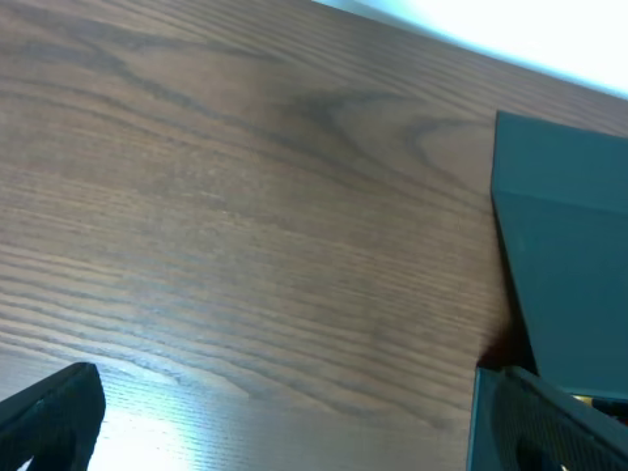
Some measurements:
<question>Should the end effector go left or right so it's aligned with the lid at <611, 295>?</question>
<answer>right</answer>
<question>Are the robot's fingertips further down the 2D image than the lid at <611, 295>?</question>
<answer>yes</answer>
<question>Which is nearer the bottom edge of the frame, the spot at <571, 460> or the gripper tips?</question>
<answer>the spot at <571, 460></answer>
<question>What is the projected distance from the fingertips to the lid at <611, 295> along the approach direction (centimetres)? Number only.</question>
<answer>22.7</answer>
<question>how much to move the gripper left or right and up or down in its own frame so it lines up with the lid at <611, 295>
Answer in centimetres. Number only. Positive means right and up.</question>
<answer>(26.8, -12.8)</answer>
